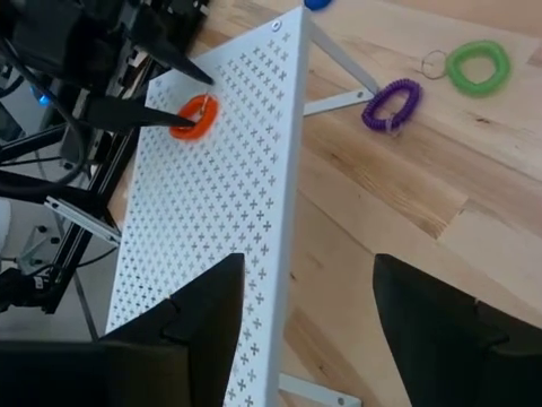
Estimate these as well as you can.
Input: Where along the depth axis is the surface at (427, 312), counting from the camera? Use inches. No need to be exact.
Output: 3 in
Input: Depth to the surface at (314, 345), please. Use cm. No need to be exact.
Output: 36 cm
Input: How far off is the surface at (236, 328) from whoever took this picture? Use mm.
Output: 94 mm
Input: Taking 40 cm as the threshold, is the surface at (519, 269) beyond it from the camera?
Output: No
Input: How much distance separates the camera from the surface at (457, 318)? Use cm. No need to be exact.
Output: 7 cm
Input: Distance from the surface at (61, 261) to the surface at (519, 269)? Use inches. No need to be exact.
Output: 33 in
